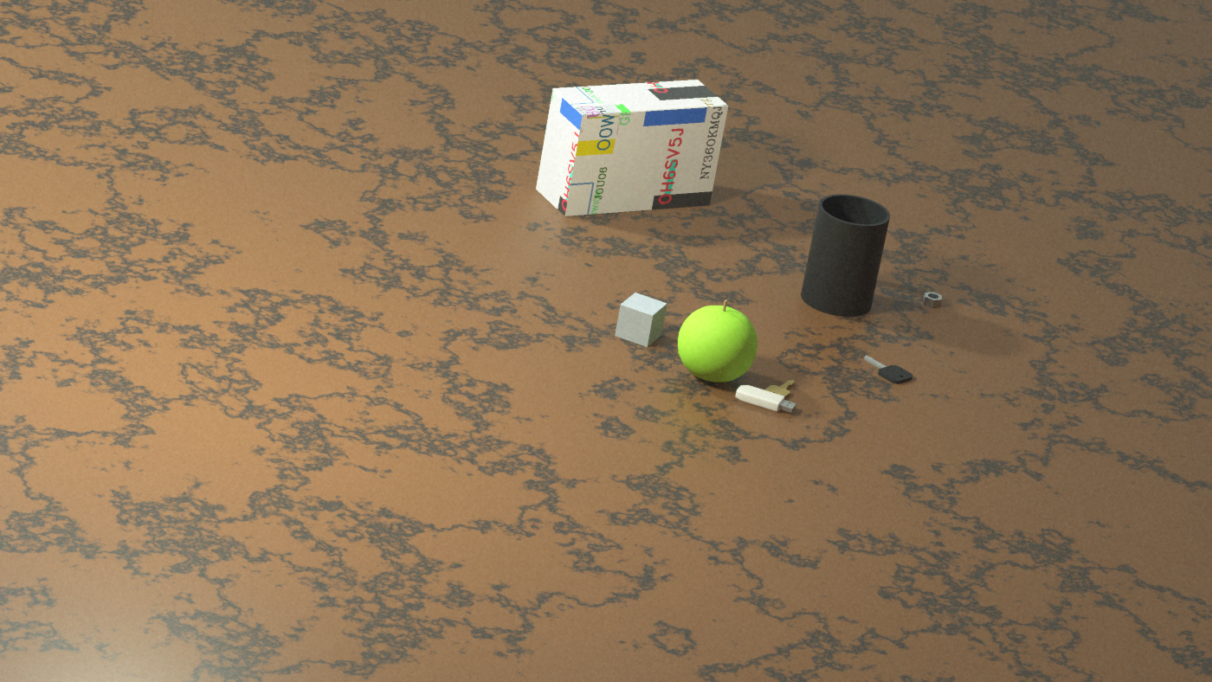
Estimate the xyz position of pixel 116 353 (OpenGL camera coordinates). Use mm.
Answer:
(-417, -11, -3827)

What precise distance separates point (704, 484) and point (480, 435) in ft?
0.634

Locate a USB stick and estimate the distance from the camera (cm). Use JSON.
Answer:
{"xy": [763, 399], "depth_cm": 392.8}

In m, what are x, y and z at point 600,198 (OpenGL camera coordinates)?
(-0.005, 0.134, -4.236)

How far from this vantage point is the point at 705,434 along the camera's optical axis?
3868 mm

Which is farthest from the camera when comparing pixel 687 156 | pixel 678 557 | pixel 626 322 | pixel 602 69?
pixel 602 69

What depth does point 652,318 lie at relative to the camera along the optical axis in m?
3.991

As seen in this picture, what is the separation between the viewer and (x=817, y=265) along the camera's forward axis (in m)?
4.118

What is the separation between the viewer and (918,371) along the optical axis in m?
4.049

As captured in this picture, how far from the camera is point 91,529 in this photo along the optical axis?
3548mm

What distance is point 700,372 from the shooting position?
12.924 feet

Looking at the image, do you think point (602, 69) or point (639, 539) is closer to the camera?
point (639, 539)

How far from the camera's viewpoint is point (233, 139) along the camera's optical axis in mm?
4263

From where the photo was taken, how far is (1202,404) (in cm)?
408.3

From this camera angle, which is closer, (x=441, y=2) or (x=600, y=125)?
(x=600, y=125)

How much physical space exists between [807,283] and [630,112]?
23.9 cm

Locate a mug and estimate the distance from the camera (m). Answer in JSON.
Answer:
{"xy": [845, 255], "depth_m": 4.101}

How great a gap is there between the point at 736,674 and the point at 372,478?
0.381 meters

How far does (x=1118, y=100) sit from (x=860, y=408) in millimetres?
875
